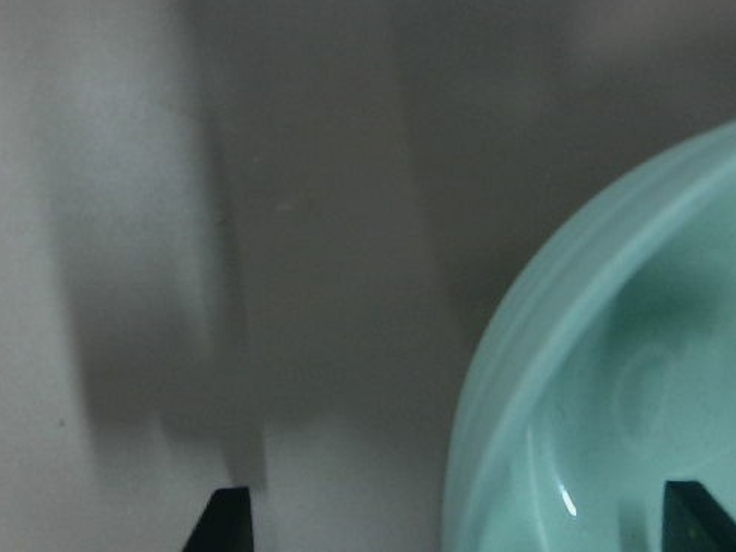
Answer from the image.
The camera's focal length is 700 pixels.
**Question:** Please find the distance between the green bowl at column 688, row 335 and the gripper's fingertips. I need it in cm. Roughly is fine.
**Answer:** roughly 7 centimetres

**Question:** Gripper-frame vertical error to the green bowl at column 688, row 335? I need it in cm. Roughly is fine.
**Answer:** up by 4 centimetres

